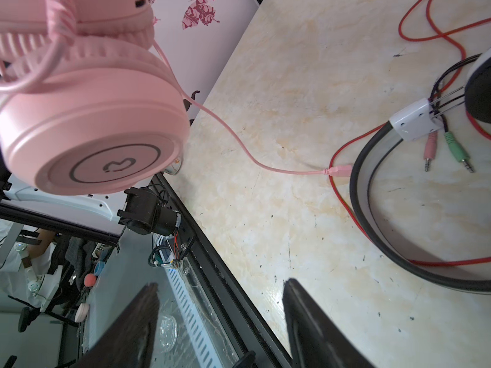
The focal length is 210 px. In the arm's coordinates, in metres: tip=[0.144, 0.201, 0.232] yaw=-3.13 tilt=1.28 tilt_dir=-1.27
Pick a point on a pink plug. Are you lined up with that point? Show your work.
Pink plug: pixel (338, 170)
Where the gripper would land, going straight down: (365, 326)
Error right in the image ≈ 0.038 m (measured in the arm's xy plane; from this camera angle, the point appears left of the landing spot)
Error up in the image ≈ 0.171 m
Image right, in the arm's axes = (cos(yaw), sin(yaw)) = (cos(-3.13), sin(-3.13)) = (-1.000, -0.012)
Image up, in the arm's axes = (-sin(yaw), cos(yaw)) = (0.012, -1.000)
Move = error right × image right + error up × image up = 0.038 × (-1.000, -0.012) + 0.171 × (0.012, -1.000) = (-0.036, -0.171) m
New position = tip + move = (0.144, 0.201) + (-0.036, -0.171) = (0.108, 0.030) m
Distance to move = √((-0.036)² + (-0.171)²) = 0.175 m
Lined up (within 0.02 m)? 0.175 ≥ 0.02, so no
